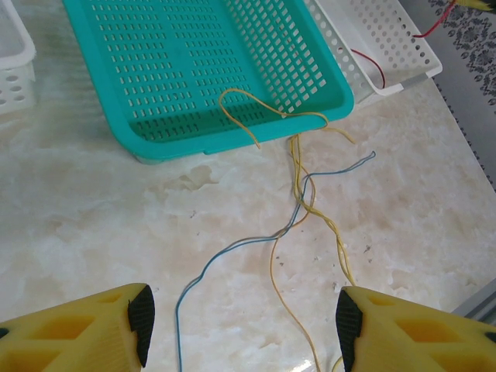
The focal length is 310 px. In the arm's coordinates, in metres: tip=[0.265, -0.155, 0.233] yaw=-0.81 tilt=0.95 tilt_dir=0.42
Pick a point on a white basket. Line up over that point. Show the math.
White basket: at (14, 83)
Spot straight below the gripper: (142, 315)
Gap right in the image ≈ -0.137 m
Gap up in the image ≈ 0.177 m
Image right, in the arm's axes = (cos(yaw), sin(yaw)) = (cos(-0.81), sin(-0.81)) = (0.689, -0.724)
Image up, in the arm's axes = (-sin(yaw), cos(yaw)) = (0.724, 0.689)
Move = gap right * image right + gap up * image up = -0.137 * (0.689, -0.724) + 0.177 * (0.724, 0.689) = (0.034, 0.221) m
Target = tip + move = (0.265, -0.155) + (0.034, 0.221) = (0.299, 0.066) m
Distance to move = sqrt(0.034^2 + 0.221^2) = 0.224 m
Lined up to begin with (within 0.02 m)? 0.224 >= 0.02, so no
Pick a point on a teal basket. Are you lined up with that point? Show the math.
Teal basket: at (163, 58)
Spot straight below the gripper: (142, 315)
Gap right in the image ≈ -0.017 m (as if seen from straight overhead; perspective puts the point's pixel right of the landing spot)
Gap up in the image ≈ 0.297 m
Image right, in the arm's axes = (cos(yaw), sin(yaw)) = (cos(-0.81), sin(-0.81)) = (0.689, -0.724)
Image up, in the arm's axes = (-sin(yaw), cos(yaw)) = (0.724, 0.689)
Move = gap right * image right + gap up * image up = -0.017 * (0.689, -0.724) + 0.297 * (0.724, 0.689) = (0.203, 0.217) m
Target = tip + move = (0.265, -0.155) + (0.203, 0.217) = (0.468, 0.062) m
Distance to move = sqrt(0.203^2 + 0.217^2) = 0.297 m
Lined up (within 0.02 m)? 0.297 >= 0.02, so no
